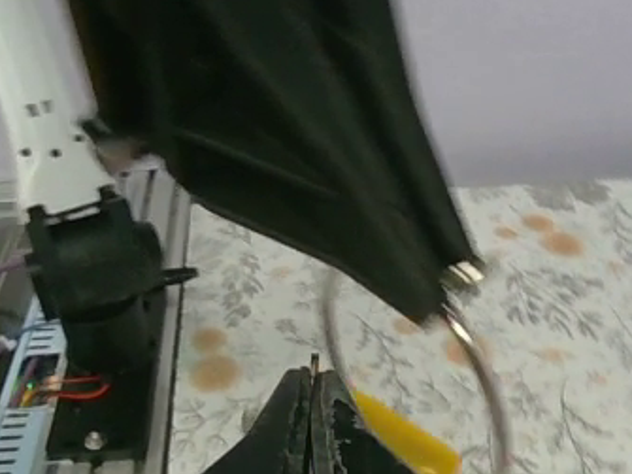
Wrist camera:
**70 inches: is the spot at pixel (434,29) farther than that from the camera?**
No.

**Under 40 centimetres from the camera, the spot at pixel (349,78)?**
Yes.

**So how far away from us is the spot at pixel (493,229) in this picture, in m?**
~0.727 metres.

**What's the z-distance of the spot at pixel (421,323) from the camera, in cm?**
~17.7 centimetres.

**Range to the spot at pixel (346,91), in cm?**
~16.4 centimetres.

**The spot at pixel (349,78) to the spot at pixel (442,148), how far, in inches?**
~27.2 inches.

